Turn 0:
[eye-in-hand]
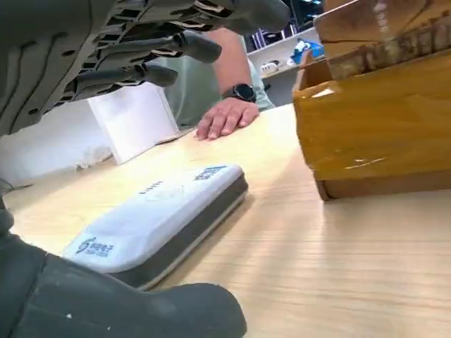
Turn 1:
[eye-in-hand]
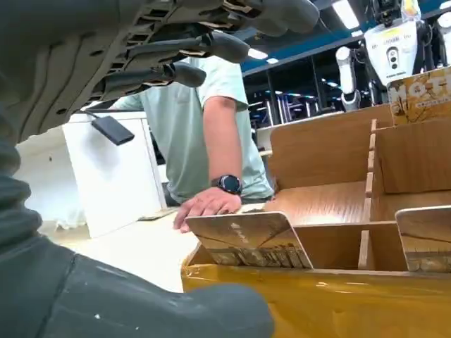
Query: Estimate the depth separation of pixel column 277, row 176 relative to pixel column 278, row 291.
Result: 0.143m
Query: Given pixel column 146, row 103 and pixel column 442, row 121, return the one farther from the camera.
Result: Pixel column 146, row 103
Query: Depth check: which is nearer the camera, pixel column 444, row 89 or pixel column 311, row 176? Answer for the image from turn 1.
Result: Pixel column 444, row 89
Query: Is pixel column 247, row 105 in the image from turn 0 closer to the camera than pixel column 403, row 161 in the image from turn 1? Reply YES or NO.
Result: NO
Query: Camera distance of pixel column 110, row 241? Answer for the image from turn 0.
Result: 0.173m
